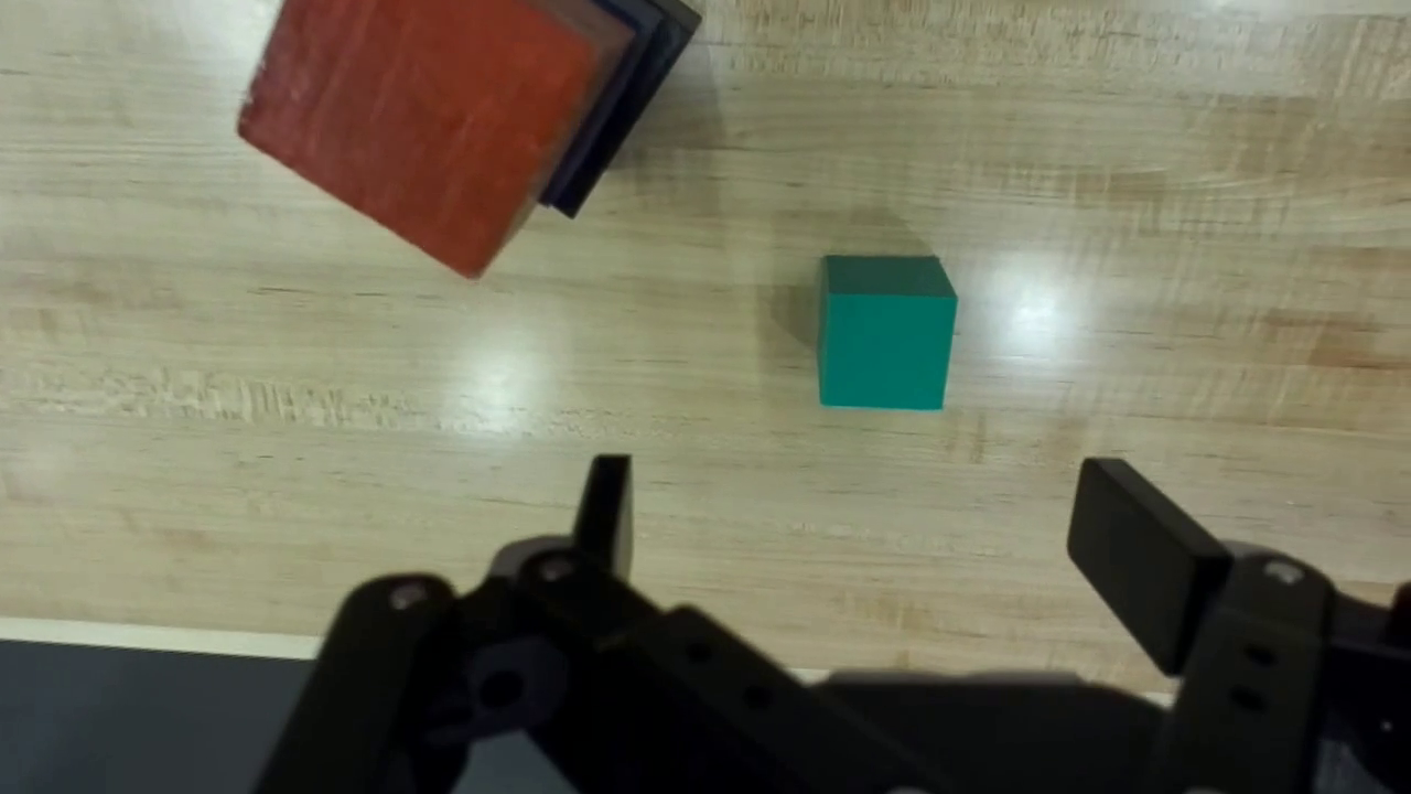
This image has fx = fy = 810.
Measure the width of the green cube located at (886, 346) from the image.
around 0.046 metres
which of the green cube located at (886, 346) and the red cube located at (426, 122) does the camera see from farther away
the green cube
